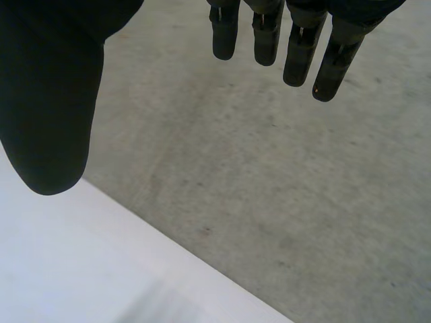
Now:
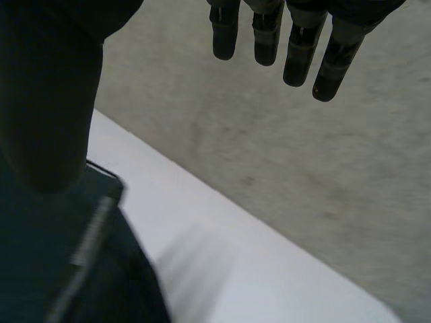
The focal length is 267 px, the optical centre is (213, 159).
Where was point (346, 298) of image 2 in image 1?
out of view
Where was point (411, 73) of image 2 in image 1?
[342, 137]
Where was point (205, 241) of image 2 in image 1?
[160, 298]
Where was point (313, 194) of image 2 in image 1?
[266, 244]
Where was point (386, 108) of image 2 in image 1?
[325, 165]
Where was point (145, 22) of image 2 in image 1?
[108, 78]
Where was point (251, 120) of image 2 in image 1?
[207, 173]
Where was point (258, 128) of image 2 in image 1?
[214, 180]
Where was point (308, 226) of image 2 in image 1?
[262, 275]
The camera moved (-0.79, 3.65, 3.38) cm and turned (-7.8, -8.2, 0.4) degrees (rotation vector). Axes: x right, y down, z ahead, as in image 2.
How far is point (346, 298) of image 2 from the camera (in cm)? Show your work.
In image 1: out of view, so can't triangulate
Depth: about 55.7 cm
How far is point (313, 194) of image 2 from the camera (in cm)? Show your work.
In image 1: (266, 244)
Lens distortion: small
Without the rotation = (266, 244) rotated by (7.8, 8.2, -0.4) degrees = (305, 207)
Shift in y = 207 - 194 = 13 px
Pixels from centre = 207 - 159 = 48 px
Depth = (focal length * move down - pixels from centre * move ahead) / shift = (267 * 3.65 - 48 * 3.38) / 13 = (974.55 - 162.24) / 13 = 812.31 / 13 = 62.5 cm
